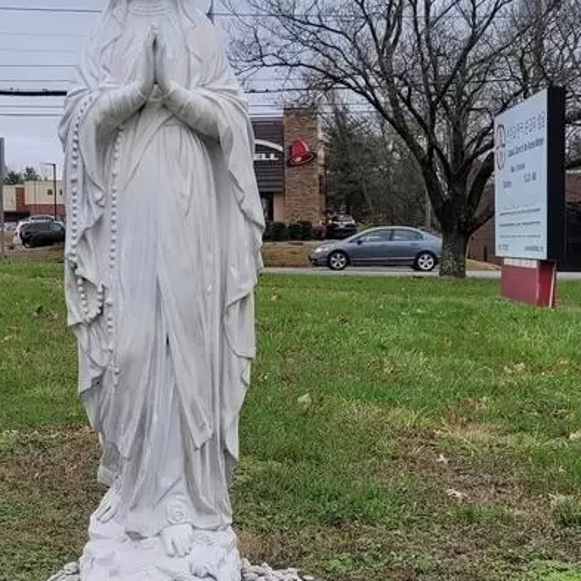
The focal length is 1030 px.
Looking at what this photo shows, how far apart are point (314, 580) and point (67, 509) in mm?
2201

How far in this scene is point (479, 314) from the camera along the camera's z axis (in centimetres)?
1289

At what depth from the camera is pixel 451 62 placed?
2235 cm

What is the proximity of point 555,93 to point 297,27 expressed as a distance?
28.6 feet

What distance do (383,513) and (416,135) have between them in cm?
2065

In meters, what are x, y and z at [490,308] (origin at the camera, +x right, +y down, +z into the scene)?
(2.56, 0.23, 13.61)

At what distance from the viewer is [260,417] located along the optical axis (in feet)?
25.2

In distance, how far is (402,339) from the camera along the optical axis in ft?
35.8

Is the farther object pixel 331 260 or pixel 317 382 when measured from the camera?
pixel 331 260

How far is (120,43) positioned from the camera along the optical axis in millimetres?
3672

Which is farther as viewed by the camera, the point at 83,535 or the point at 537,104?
the point at 537,104

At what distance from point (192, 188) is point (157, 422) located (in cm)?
82

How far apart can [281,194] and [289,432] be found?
130ft

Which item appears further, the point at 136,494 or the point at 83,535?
the point at 83,535

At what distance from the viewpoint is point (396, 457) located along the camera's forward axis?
704 centimetres

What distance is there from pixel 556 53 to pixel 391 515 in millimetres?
18066

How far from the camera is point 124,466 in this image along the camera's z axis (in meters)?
3.65

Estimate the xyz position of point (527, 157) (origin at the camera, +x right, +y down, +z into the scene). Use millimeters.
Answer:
(3474, -1966, 15681)

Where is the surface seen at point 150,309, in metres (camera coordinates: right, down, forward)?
(-0.48, 0.07, 3.53)

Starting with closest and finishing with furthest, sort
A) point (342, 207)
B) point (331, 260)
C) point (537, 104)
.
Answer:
1. point (537, 104)
2. point (331, 260)
3. point (342, 207)

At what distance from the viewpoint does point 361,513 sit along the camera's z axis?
579 cm

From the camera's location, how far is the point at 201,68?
366 cm

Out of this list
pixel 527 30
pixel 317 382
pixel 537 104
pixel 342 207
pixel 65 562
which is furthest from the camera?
pixel 342 207
